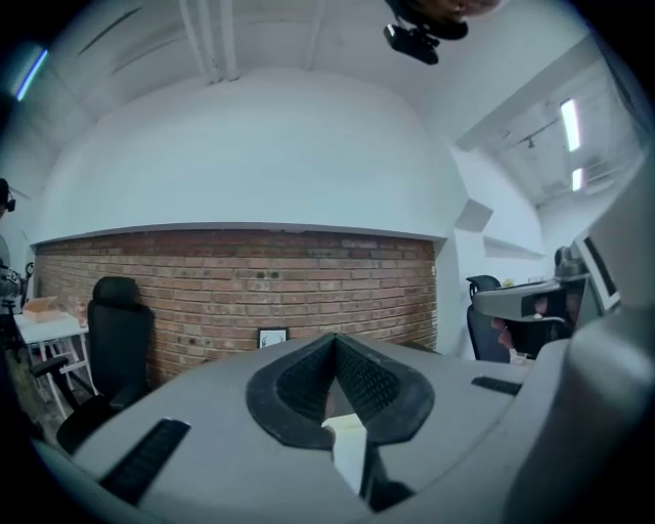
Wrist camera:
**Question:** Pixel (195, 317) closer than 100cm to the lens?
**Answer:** yes

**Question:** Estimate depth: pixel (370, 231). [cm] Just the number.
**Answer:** 77.6

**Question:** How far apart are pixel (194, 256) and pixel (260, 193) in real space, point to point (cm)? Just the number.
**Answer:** 47.5

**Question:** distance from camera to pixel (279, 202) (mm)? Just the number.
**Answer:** 652

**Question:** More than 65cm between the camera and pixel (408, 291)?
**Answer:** yes

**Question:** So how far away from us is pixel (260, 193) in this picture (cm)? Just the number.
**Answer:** 63.8

